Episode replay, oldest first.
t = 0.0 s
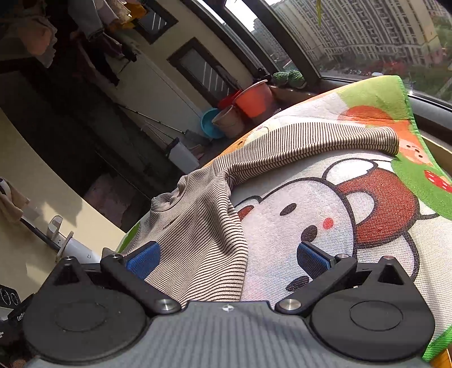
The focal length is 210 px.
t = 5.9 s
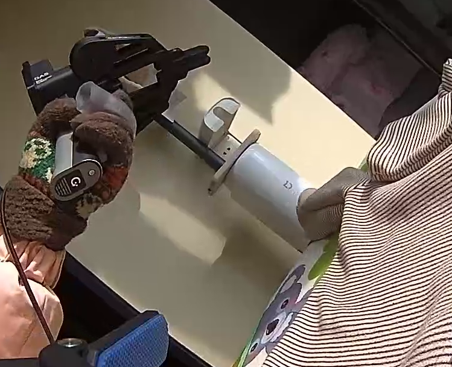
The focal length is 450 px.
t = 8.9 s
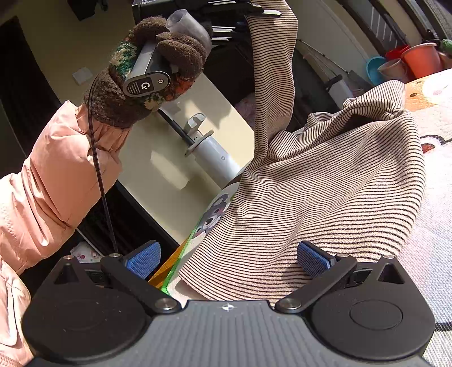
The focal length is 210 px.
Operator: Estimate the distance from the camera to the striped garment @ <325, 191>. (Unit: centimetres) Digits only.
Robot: 20.3
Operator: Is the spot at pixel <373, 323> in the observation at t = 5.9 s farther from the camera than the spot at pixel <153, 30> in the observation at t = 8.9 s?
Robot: yes
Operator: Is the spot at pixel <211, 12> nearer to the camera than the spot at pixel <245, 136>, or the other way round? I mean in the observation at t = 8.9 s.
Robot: spot at pixel <211, 12>
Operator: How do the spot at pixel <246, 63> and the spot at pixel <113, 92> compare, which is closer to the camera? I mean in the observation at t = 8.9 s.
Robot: spot at pixel <113, 92>
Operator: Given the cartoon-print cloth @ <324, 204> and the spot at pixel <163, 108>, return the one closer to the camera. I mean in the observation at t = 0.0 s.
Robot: cartoon-print cloth @ <324, 204>
